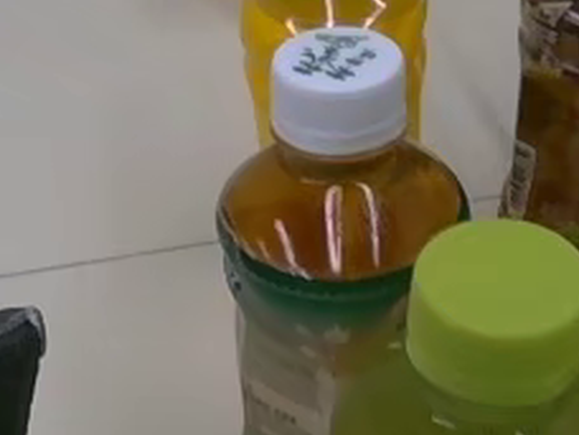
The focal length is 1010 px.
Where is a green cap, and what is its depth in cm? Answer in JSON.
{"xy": [501, 303], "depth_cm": 16.9}
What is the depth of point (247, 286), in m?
0.242
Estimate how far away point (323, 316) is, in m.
0.233
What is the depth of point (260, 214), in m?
0.237
